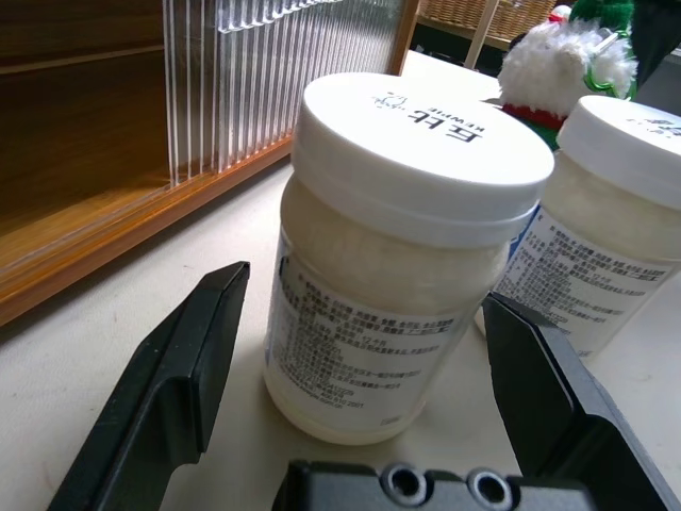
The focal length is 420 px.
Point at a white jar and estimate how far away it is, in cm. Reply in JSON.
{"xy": [412, 188], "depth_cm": 7.0}
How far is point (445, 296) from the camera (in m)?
0.083
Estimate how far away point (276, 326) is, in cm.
11.1
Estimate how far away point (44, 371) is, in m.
0.129
